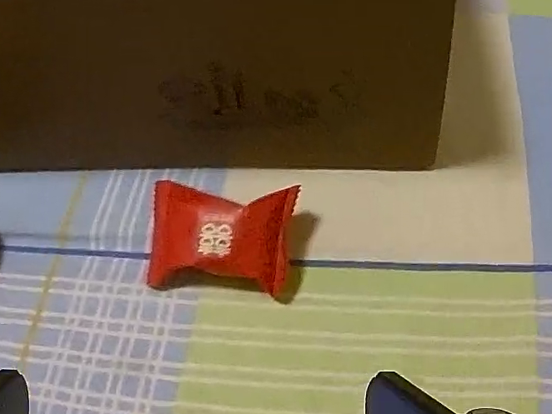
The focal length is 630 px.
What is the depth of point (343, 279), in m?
0.26
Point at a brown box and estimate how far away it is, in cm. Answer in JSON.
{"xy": [255, 62], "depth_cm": 24.0}
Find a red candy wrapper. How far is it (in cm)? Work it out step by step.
Location: (204, 231)
Edge pixels: (153, 231), (285, 241)
Apparent size = sqrt((285 - 153)**2 + (241 - 231)**2) = 132 px
True size ~ 6.0 cm
Distance = focal length * true size / apparent size = 630 * 6.0 / 132 = 28.6 cm
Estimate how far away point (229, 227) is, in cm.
26.0
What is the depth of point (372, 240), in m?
0.27
